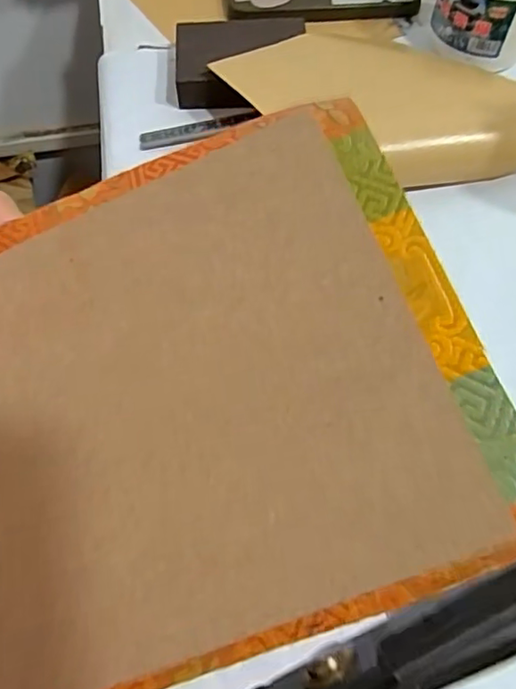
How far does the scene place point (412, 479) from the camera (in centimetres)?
13.6

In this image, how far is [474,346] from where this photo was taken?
149 mm

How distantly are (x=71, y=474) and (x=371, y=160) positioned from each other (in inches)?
4.87

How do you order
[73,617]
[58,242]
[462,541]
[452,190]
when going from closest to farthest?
[462,541]
[73,617]
[58,242]
[452,190]

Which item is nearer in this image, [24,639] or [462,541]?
[462,541]

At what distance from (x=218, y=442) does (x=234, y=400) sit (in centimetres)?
1.1

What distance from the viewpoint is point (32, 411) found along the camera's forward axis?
6.68 inches

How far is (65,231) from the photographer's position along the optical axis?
0.590 feet

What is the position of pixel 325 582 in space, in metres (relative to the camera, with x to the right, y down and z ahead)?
(0.015, 0.053, 0.139)

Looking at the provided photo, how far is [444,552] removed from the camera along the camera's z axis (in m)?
0.13

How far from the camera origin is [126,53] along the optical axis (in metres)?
0.43

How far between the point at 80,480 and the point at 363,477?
0.07 metres

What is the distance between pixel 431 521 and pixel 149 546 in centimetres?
6.8

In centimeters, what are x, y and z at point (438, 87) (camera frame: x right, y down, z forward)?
(12.2, -17.2, 36.6)

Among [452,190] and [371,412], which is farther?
[452,190]

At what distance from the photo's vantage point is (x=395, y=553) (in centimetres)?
13.5

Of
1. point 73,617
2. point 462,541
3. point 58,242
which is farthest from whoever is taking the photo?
point 58,242

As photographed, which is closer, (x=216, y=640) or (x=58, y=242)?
(x=216, y=640)

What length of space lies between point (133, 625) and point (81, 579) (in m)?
0.02

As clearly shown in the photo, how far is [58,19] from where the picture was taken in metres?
0.67

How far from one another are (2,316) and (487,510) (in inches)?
5.72

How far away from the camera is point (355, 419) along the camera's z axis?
5.59 inches

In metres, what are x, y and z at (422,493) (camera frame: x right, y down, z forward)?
(0.037, 0.033, 0.135)
